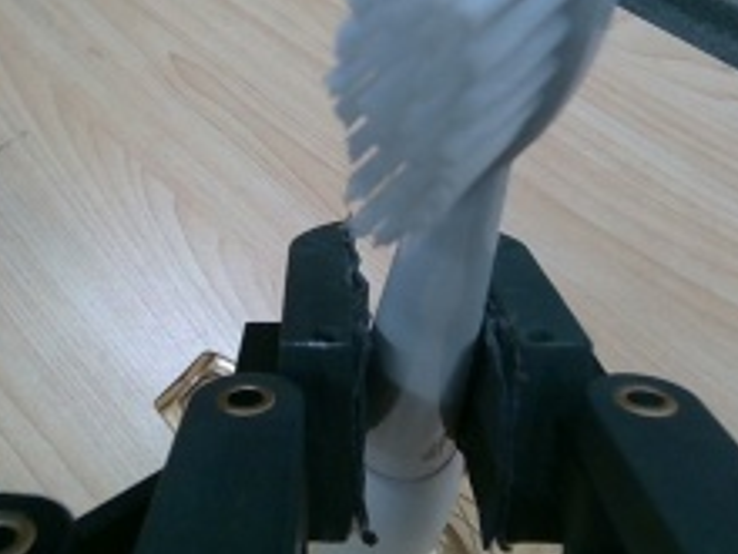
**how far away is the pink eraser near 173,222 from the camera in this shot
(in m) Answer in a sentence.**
I'd need a view that shows the pink eraser, and this one doesn't.

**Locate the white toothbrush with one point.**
478,21

